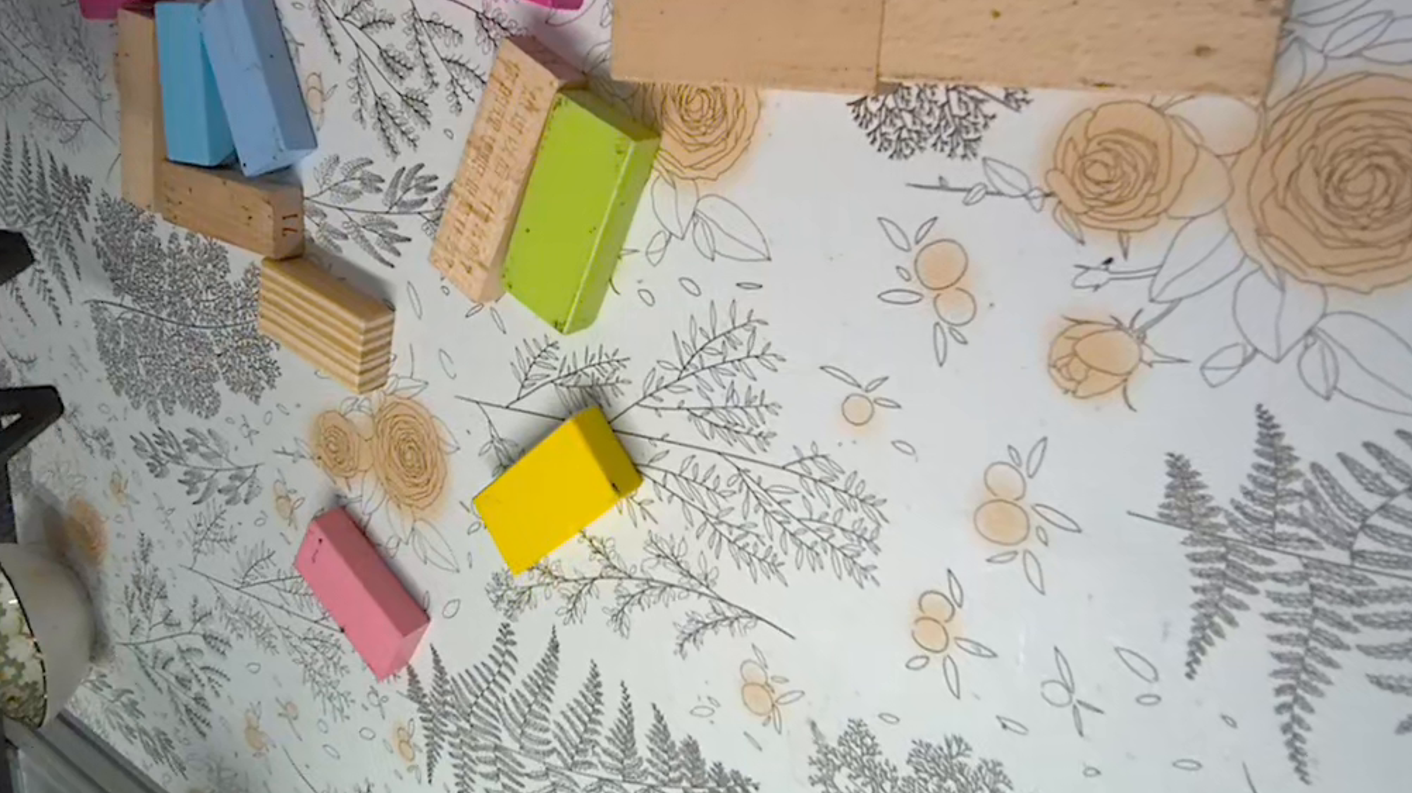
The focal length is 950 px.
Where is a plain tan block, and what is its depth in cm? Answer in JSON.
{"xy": [1104, 21], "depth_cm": 18.8}
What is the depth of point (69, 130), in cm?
45.8
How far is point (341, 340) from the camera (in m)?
0.345
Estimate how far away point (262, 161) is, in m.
0.352
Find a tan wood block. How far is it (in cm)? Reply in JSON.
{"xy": [530, 73], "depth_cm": 27.4}
